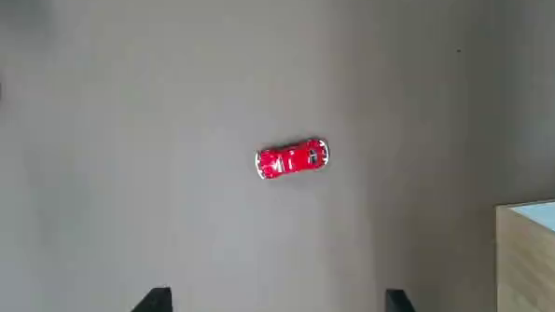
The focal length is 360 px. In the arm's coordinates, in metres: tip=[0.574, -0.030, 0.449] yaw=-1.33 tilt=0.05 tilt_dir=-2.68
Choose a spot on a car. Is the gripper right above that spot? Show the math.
Car: at (291, 157)
Going straight down, the gripper lands at: (296, 162)
Gap right in the picture: about -0.008 m
Gap up in the picture: about 0.007 m
Picture right, in the arm's axes = (cos(yaw), sin(yaw)) = (cos(-1.33), sin(-1.33)) = (0.238, -0.971)
Picture up, in the arm's axes = (-sin(yaw), cos(yaw)) = (0.971, 0.238)
Move = gap right * picture right + gap up * picture up = -0.008 * (0.238, -0.971) + 0.007 * (0.971, 0.238) = (0.005, 0.009) m
New position = tip + move = (0.574, -0.030) + (0.005, 0.009) = (0.579, -0.021) m
Distance to move = sqrt(0.005^2 + 0.009^2) = 0.010 m
Lined up (within 0.02 m)? 0.010 < 0.02, so yes
